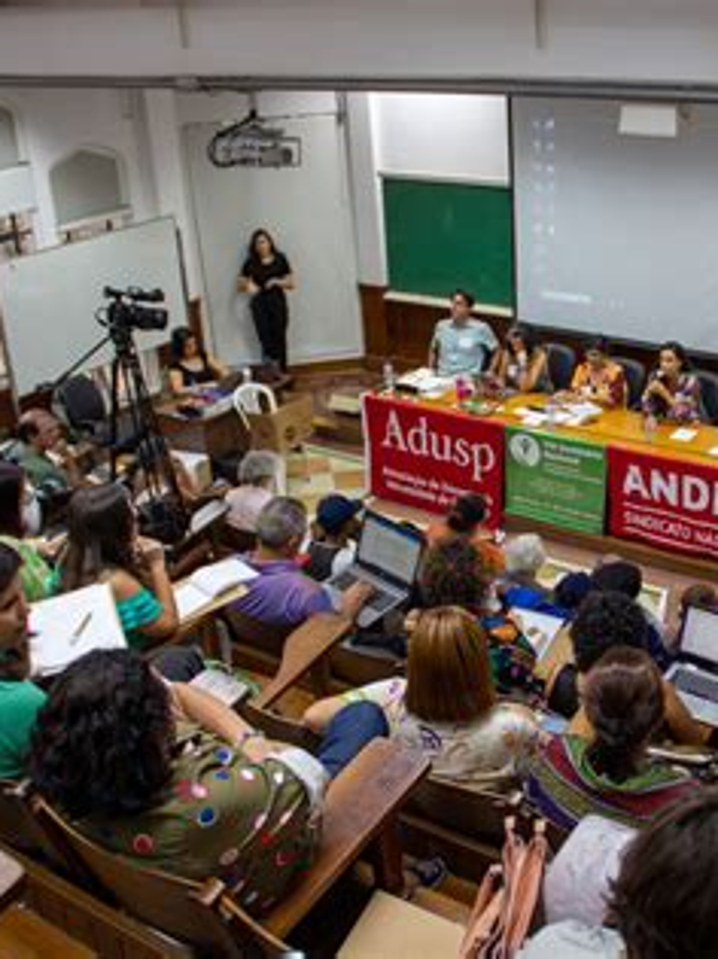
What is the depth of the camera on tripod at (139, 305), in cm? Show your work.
Edges: (103, 309), (168, 313)
Real span ≈ 32.7 cm
Span in pixels = √((168 - 103)² + (313 - 309)²) = 65 px
Focal length ≈ 1180 px
Distance from the camera = focal length × real span / span in pixels = 1180 × 32.7 / 65 = 593.6 cm
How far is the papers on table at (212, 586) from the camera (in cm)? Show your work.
Edges: (176, 608), (256, 571)
Real span ≈ 31.0 cm
Span in pixels = √((256 - 176)² + (608 - 571)²) = 88 px
Distance from the camera = focal length × real span / span in pixels = 1180 × 31.0 / 88 = 415.7 cm
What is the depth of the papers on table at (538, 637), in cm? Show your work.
Edges: (517, 609), (546, 656)
Real span ≈ 21.7 cm
Span in pixels = √((546 - 517)² + (656 - 609)²) = 55 px
Distance from the camera = focal length × real span / span in pixels = 1180 × 21.7 / 55 = 465.6 cm
